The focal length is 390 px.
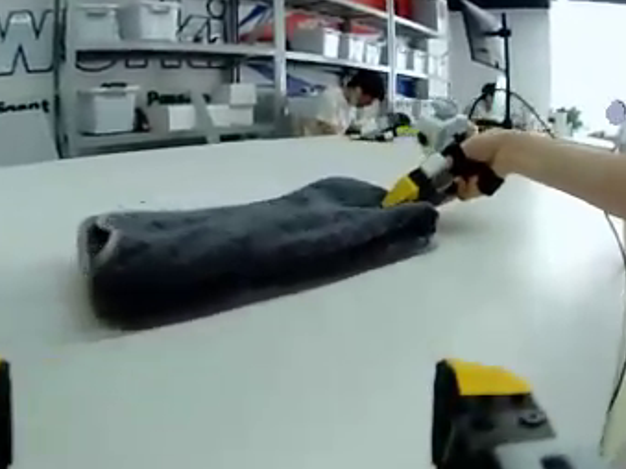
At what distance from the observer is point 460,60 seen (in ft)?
17.511

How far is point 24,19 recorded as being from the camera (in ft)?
5.346

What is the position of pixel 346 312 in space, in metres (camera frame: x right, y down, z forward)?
(0.026, 0.060, 0.296)

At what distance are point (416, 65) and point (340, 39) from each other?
66.96 inches

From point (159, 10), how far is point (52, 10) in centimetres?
74.3

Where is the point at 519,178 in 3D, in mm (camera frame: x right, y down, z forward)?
(533, -125, 887)

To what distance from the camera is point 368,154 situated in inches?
45.80

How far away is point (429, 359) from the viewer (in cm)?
24.1

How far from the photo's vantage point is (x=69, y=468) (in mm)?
129

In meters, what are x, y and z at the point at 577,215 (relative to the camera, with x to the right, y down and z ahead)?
(0.477, -0.018, 0.580)

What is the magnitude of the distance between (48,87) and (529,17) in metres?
6.449

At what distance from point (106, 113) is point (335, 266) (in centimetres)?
216.0

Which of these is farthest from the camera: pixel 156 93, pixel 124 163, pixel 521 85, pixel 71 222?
pixel 521 85

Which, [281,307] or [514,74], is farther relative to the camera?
[514,74]

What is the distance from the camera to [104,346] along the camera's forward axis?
0.223 meters

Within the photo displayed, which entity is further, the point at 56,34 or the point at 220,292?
the point at 56,34

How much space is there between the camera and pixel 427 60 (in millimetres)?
4951

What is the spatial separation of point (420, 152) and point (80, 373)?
4.042 feet

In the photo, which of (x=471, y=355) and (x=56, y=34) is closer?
(x=471, y=355)

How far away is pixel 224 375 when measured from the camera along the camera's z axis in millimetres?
216

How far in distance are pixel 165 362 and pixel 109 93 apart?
2265mm

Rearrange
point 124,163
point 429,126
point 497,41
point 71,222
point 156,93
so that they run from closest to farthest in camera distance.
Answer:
1. point 71,222
2. point 429,126
3. point 124,163
4. point 497,41
5. point 156,93

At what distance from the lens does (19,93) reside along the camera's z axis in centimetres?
174.6
